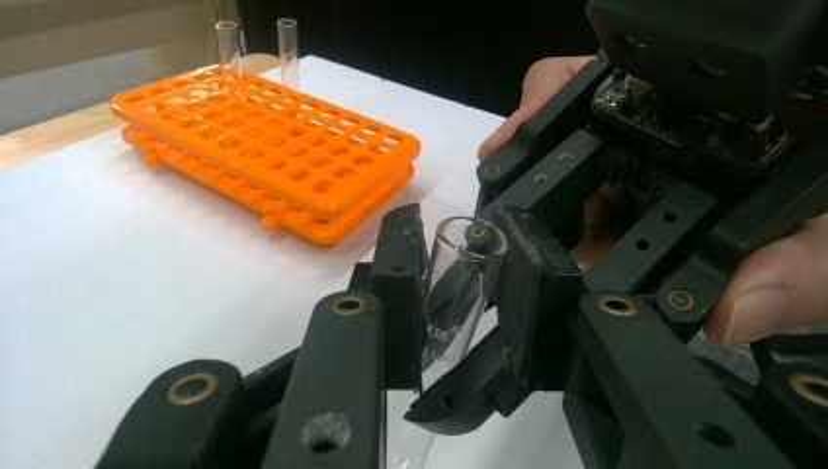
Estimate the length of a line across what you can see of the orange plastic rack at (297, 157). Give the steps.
Physical size ≈ 24.8 cm
Edge pixels: (114, 96), (387, 198)
Size in pixels = √((387 − 114)² + (198 − 96)²) = 291 px
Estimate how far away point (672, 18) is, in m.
0.084
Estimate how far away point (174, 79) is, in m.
0.396
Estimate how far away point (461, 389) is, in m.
0.101
